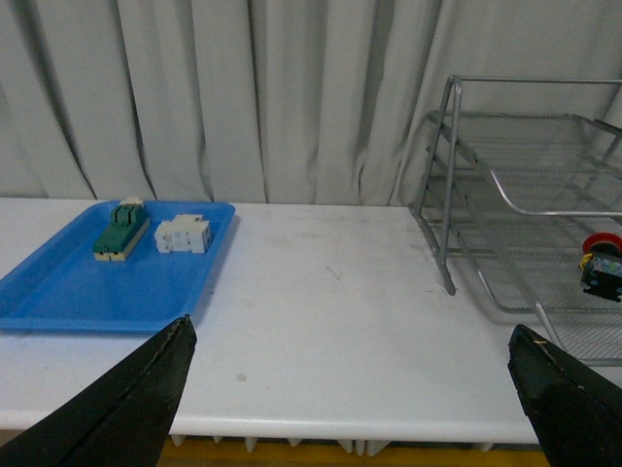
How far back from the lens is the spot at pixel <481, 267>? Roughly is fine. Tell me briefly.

Somewhere near 23 inches.

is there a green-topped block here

yes

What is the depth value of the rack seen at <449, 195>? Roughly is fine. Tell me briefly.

Maybe 21 inches.

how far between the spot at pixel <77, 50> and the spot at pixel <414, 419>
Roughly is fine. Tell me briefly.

That's roughly 27 inches.

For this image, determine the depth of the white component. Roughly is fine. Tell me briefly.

The depth is 23 inches.

